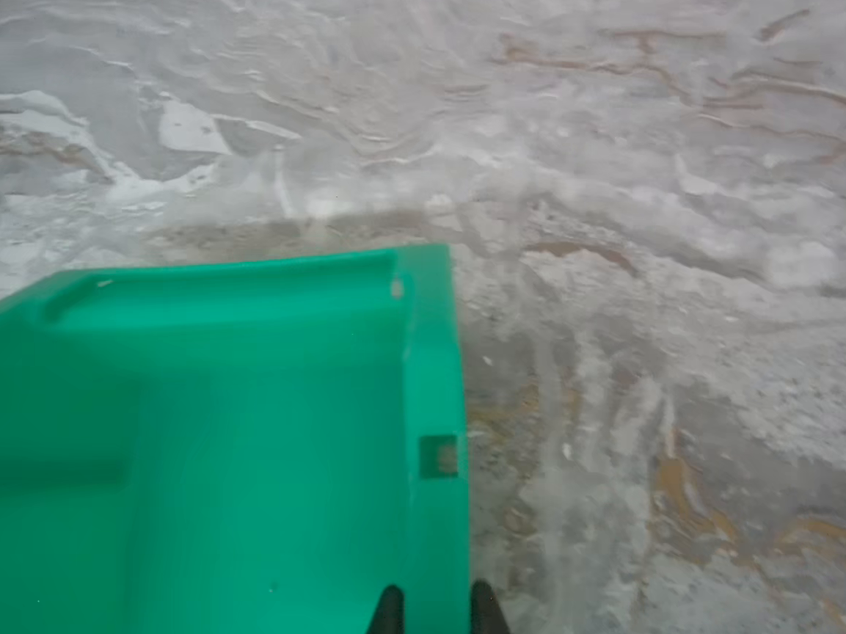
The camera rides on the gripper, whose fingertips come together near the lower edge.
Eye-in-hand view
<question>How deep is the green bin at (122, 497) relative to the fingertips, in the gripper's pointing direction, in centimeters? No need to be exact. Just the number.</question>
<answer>6</answer>
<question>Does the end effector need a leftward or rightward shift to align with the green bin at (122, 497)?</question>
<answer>left</answer>
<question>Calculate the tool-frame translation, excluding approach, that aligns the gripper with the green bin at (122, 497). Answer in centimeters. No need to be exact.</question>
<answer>left 10 and down 3</answer>
